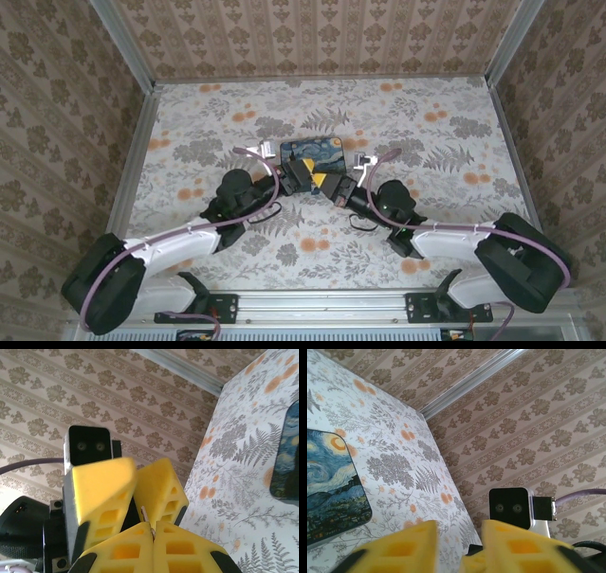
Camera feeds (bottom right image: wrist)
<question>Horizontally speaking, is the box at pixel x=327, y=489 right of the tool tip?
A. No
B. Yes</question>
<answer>A</answer>
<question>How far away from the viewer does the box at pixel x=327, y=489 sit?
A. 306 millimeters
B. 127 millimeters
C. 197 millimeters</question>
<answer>C</answer>
